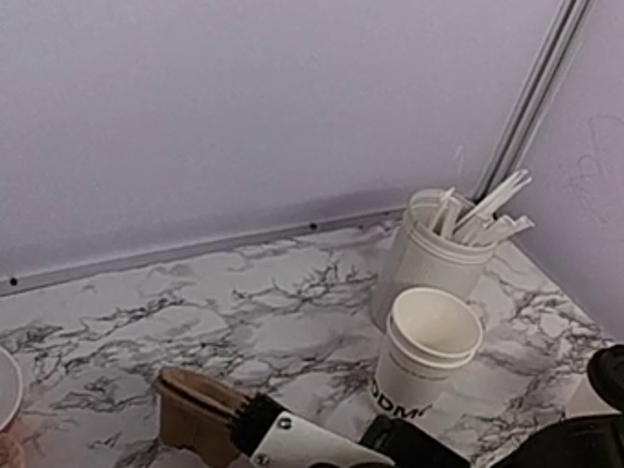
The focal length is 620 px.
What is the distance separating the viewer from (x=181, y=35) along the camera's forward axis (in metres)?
0.60

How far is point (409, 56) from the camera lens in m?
0.77

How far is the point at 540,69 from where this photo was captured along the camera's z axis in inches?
35.60

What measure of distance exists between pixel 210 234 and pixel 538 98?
0.55m

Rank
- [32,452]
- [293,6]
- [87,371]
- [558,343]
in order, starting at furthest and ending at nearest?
[558,343], [293,6], [87,371], [32,452]

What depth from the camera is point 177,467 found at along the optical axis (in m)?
0.52

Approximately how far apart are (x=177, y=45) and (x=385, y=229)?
0.42 metres

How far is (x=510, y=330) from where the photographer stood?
2.534ft

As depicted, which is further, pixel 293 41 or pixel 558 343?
pixel 558 343

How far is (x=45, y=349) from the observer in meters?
0.59

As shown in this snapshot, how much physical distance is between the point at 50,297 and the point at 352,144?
1.403ft

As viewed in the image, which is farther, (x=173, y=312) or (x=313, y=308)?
(x=313, y=308)

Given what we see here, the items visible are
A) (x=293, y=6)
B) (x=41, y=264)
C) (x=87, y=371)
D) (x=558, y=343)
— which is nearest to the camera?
(x=87, y=371)

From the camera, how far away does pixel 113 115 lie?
617 mm

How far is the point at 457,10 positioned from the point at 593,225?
1.296ft

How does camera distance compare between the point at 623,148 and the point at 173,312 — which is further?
the point at 623,148

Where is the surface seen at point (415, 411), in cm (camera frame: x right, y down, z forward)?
(10.1, 17.8, 60.0)

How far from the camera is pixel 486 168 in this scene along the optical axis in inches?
40.17

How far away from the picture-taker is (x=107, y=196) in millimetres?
675

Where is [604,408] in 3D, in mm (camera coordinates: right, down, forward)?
(290, 174, 556)

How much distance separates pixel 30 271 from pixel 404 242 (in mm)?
430

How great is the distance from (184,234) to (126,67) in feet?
0.81

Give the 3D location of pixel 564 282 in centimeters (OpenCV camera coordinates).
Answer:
(40.8, 7.8, 94.8)
